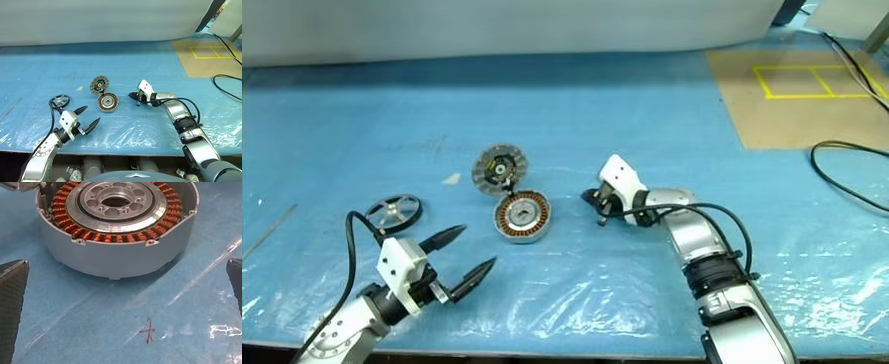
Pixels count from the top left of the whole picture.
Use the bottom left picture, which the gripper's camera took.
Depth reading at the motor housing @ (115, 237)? about 6.0 inches
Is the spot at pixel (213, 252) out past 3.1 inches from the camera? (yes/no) yes
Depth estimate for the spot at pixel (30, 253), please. about 7.0 inches
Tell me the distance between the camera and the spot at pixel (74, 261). about 6.0 inches
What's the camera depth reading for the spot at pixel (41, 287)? about 6.4 inches
